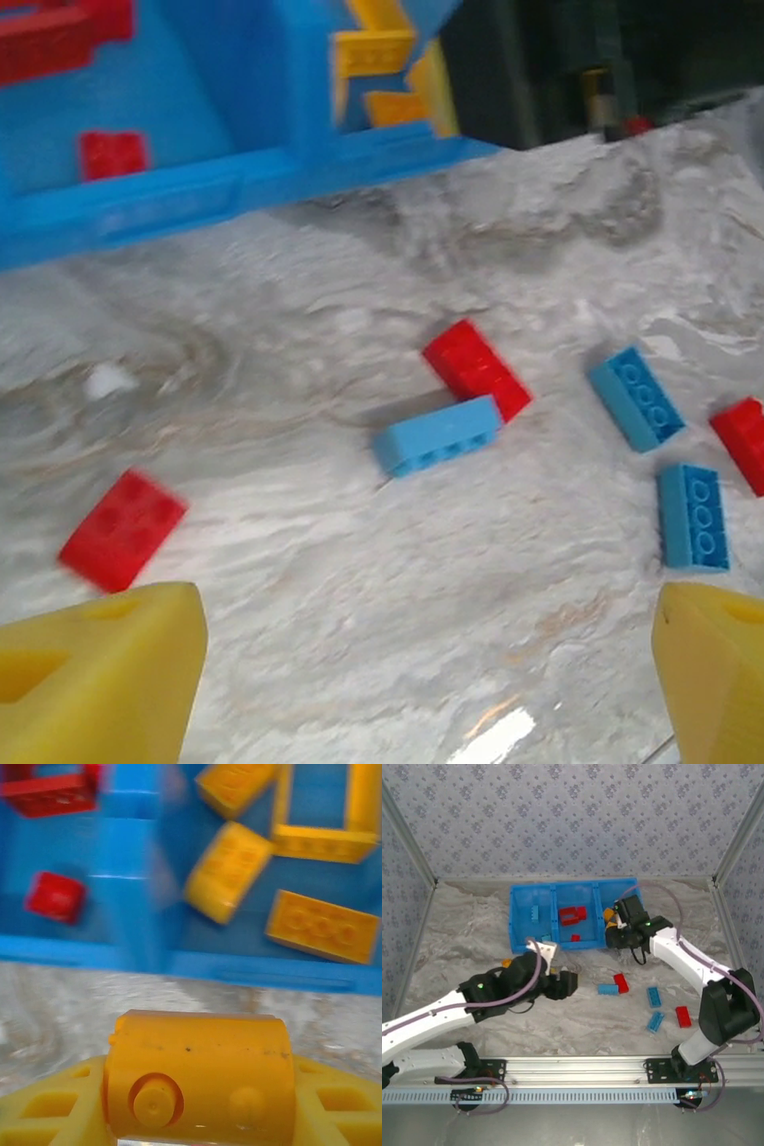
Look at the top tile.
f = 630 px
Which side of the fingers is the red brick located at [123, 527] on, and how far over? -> 0.13 m left
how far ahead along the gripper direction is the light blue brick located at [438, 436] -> 0.21 m
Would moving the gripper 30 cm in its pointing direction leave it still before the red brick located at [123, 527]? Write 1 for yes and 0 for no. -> 0
